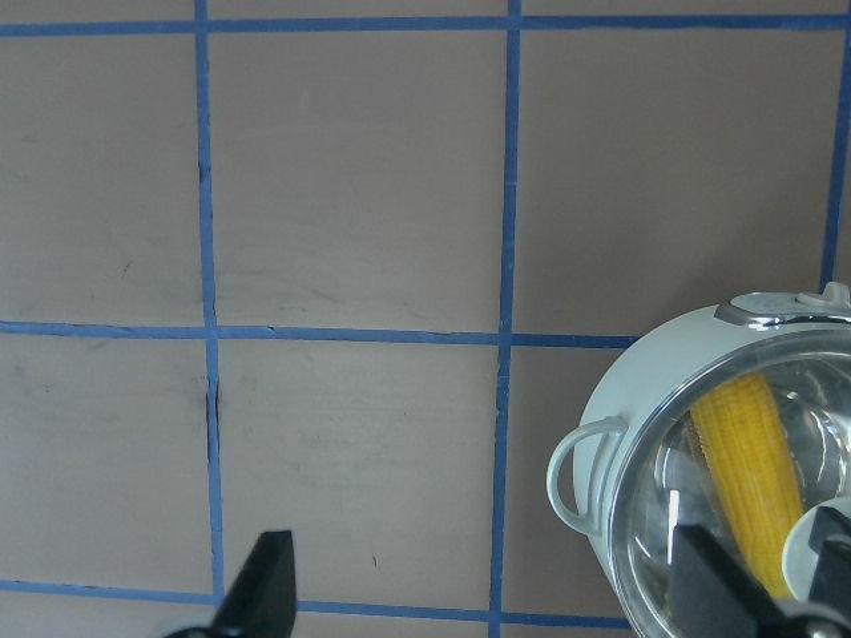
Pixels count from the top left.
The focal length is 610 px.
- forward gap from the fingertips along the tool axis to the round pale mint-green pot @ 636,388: 22.5 cm
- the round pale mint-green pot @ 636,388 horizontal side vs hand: right
